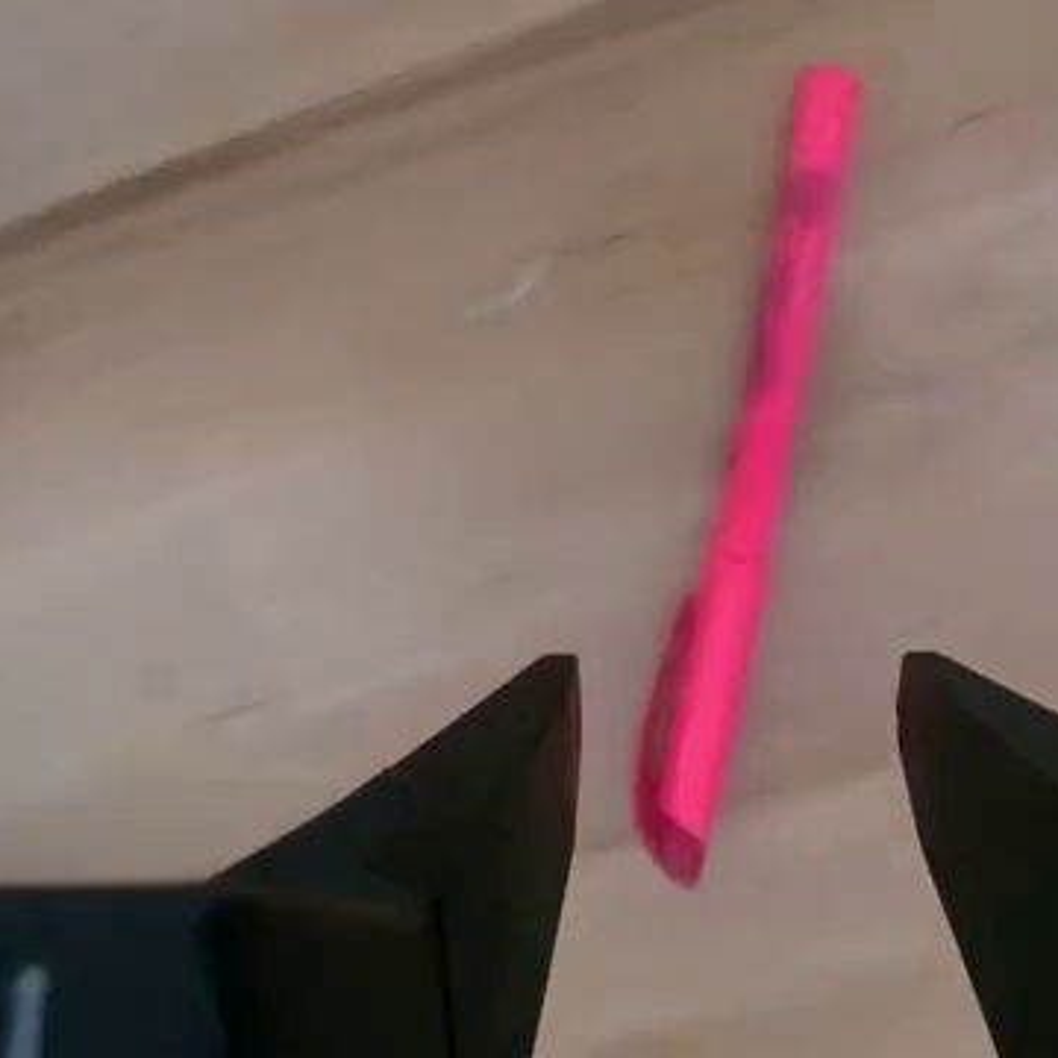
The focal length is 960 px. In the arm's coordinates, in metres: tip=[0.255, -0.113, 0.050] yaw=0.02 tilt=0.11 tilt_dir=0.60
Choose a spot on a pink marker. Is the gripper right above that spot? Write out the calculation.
Pink marker: pixel (695, 709)
Where the gripper would land: (688, 551)
Offset right in the picture ≈ 0.000 m
Offset up in the picture ≈ -0.025 m
Picture right, in the arm's axes = (cos(yaw), sin(yaw)) = (cos(0.02), sin(0.02)) = (1.000, 0.020)
Picture up, in the arm's axes = (-sin(yaw), cos(yaw)) = (-0.020, 1.000)
Move = offset right × picture right + offset up × picture up = 0.000 × (1.000, 0.020) + (-0.025) × (-0.020, 1.000) = (0.001, -0.025) m
Target = tip + move = (0.255, -0.113) + (0.001, -0.025) = (0.256, -0.138) m
Distance to move = √(0.001² + (-0.025)²) = 0.025 m
Lined up (within 0.02 m)? 0.025 ≥ 0.02, so no
